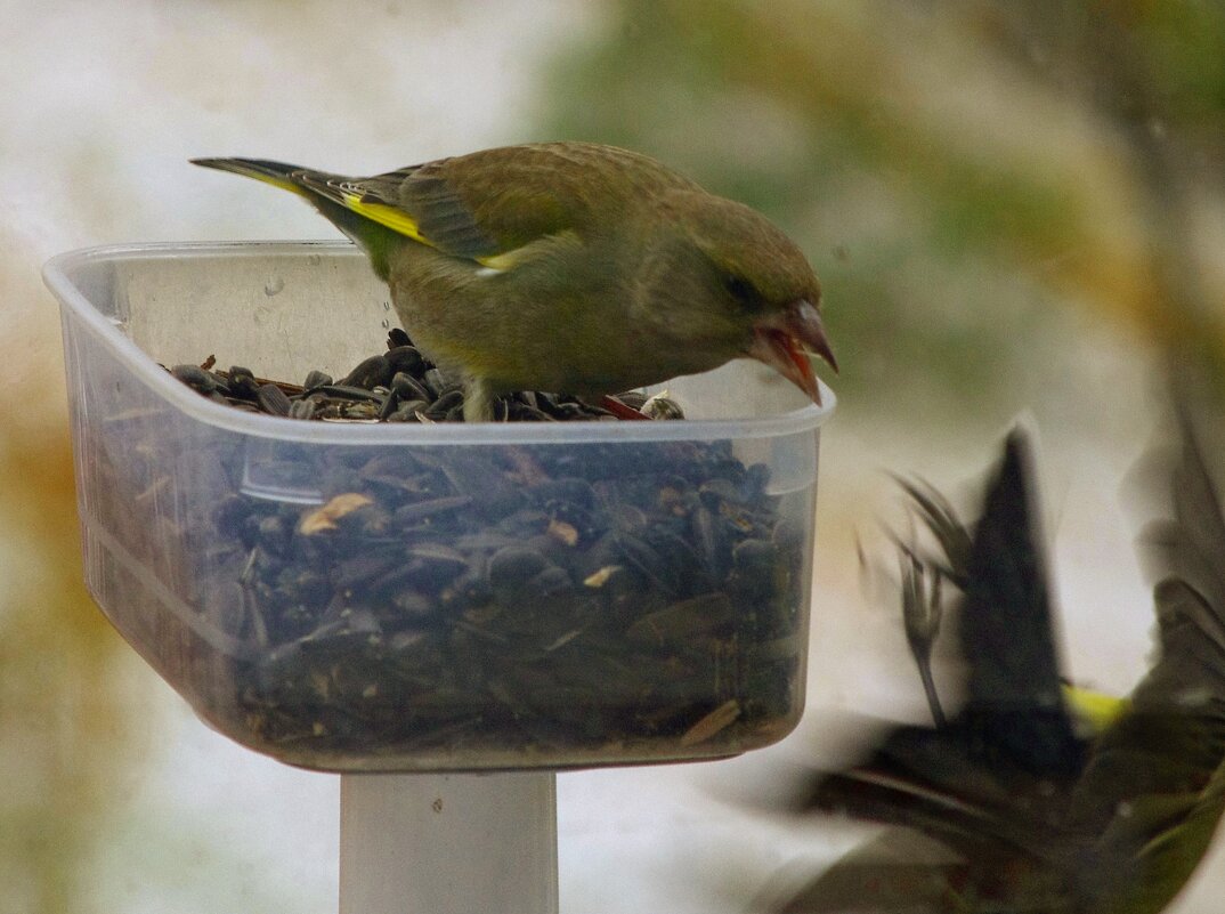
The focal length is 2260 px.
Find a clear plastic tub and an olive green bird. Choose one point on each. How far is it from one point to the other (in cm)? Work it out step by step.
Clear plastic tub: pixel (426, 536), depth ≈ 42.9 cm
Olive green bird: pixel (572, 269), depth ≈ 52.0 cm
Difference in the image plane ≈ 6.4 cm
Depth difference = 52.0 − 42.9 = 9.1 cm
Straight-line distance = √(difference in the image plane² + depth difference²) = √(6.4² + 9.1²) = 11.1 cm
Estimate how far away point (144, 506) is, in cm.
46.5
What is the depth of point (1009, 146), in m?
0.675
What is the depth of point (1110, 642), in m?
0.664
